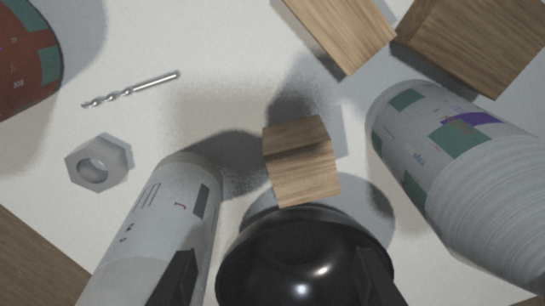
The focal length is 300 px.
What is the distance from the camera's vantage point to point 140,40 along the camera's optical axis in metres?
0.178

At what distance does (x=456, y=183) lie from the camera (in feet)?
0.385

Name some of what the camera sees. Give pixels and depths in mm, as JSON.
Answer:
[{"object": "bottle", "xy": [161, 231], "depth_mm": 145}, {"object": "block", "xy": [344, 29], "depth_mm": 155}, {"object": "bowl", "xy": [295, 260], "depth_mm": 267}, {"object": "cube", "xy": [300, 161], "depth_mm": 176}, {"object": "nut", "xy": [91, 172], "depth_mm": 211}]

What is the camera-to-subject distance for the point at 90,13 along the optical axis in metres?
0.170

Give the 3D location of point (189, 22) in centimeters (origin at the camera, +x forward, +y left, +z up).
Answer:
(17.5, 4.9, 7.6)

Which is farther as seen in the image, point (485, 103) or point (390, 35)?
point (485, 103)

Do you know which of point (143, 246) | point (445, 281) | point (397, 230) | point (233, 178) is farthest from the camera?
point (445, 281)

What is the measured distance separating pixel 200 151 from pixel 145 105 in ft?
0.157

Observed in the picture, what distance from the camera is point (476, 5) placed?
152mm

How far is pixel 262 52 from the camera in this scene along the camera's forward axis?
184mm

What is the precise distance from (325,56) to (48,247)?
64.36 inches

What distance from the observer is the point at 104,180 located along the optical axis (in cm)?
20.6

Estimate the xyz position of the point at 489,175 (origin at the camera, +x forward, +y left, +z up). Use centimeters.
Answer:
(10.9, -7.9, -0.8)

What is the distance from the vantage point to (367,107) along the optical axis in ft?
0.671

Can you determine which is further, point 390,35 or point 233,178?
point 233,178

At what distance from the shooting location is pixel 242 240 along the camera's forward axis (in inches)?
7.73

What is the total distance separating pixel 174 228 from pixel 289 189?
7.1 centimetres
